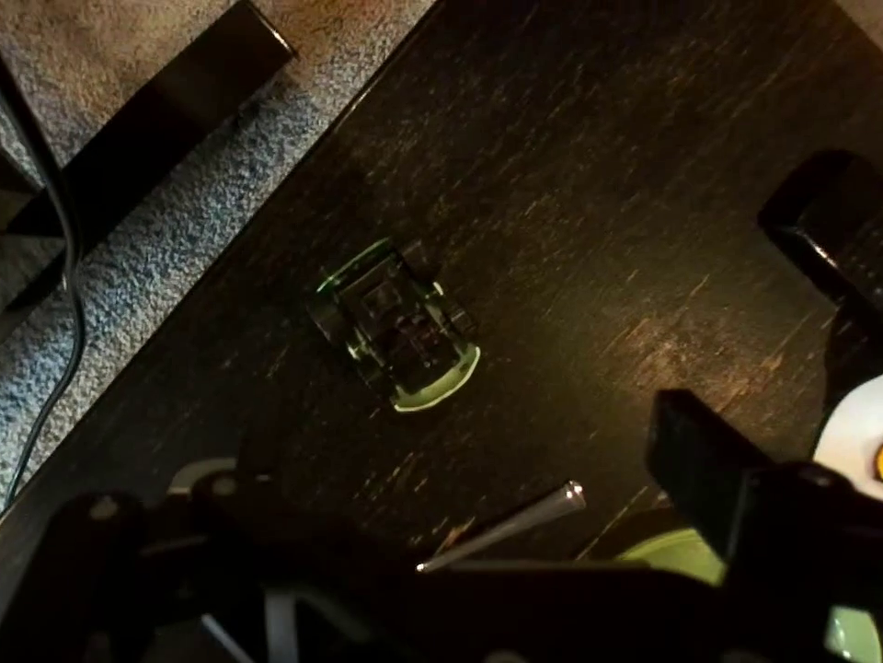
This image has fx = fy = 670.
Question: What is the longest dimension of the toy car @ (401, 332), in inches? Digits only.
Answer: 3.5

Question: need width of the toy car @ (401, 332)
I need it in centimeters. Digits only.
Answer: 6.0

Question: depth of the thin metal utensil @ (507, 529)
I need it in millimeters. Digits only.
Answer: 388

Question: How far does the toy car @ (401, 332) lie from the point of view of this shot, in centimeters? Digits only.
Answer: 35.1

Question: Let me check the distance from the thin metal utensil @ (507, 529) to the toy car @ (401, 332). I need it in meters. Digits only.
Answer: 0.135

